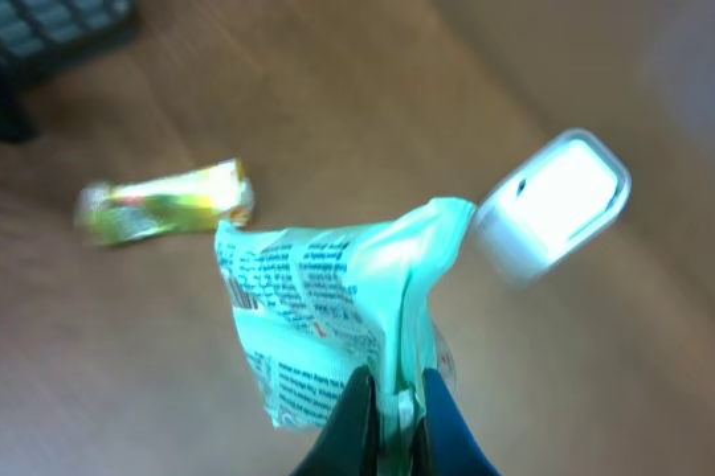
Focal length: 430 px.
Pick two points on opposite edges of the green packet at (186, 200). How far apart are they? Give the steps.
Physical span: about 17.5 cm
Edge pixels: (75, 220), (250, 189)
Span in the image = sqrt((250 - 75)^2 + (220 - 189)^2) = 178 px
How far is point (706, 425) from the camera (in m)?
0.432
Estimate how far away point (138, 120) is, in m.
0.459
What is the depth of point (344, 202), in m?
0.460
